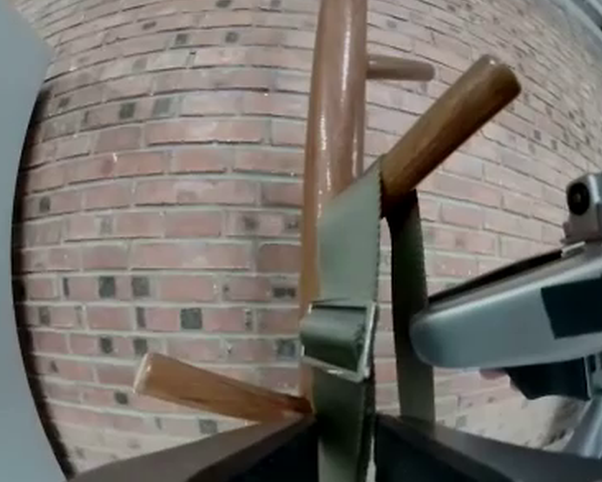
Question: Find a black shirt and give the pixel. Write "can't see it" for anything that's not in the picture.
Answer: can't see it

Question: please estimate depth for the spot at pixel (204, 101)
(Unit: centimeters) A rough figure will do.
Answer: Maybe 48 cm.

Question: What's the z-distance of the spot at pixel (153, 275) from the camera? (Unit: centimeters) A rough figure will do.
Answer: Around 45 cm.

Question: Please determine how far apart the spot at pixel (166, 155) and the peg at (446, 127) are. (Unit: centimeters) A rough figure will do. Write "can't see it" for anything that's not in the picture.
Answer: About 51 cm.

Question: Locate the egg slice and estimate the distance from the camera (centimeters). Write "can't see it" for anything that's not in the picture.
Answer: can't see it

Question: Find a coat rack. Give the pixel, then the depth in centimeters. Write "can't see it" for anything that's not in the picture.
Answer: (336, 92), 12 cm

